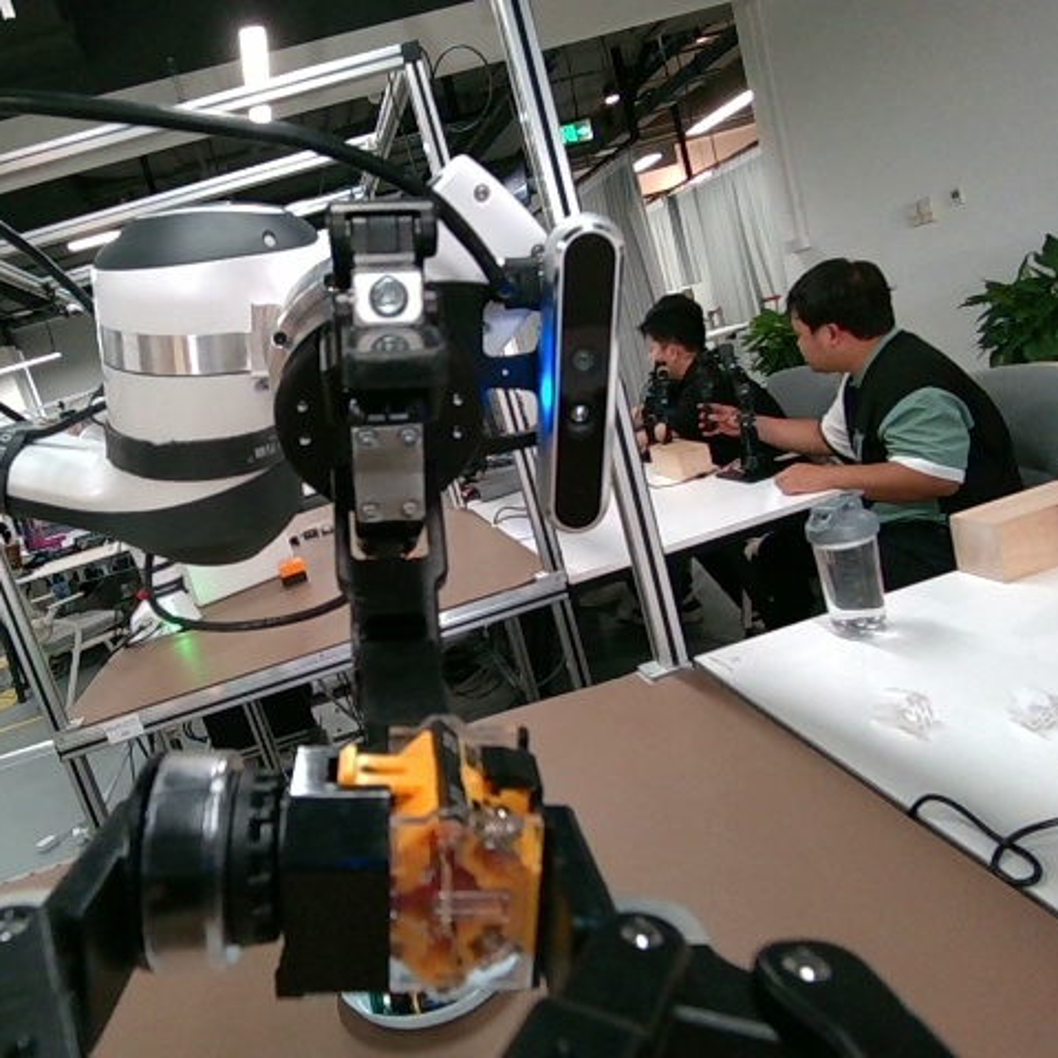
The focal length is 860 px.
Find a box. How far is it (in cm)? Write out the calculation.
Location: (1048, 527)
Edge pixels: (1021, 491), (1046, 569)
Apparent size = sqrt((1046 - 1021)**2 + (569 - 491)**2) = 82 px
True size ~ 12.3 cm
Depth = focal length * true size / apparent size = 860 * 12.3 / 82 = 129.0 cm
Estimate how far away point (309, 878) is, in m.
0.131
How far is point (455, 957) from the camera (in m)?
0.136
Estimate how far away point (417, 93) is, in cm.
182.4
